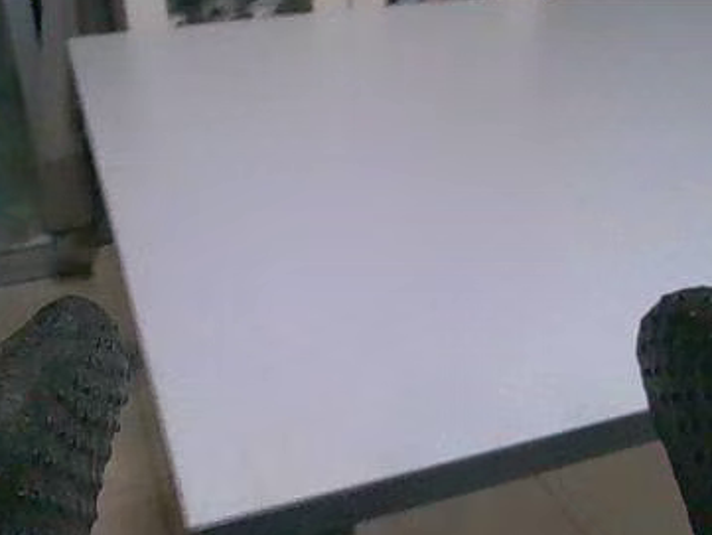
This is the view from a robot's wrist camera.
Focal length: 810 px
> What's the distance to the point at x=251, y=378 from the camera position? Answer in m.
Around 0.304 metres.
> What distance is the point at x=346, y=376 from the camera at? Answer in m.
About 0.305 metres.
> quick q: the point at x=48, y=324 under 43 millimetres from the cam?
No.
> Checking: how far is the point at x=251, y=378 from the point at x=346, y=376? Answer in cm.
Around 3.6 centimetres, point to point.
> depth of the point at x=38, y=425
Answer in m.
Its depth is about 0.075 metres.
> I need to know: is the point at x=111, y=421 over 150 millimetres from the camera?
No.
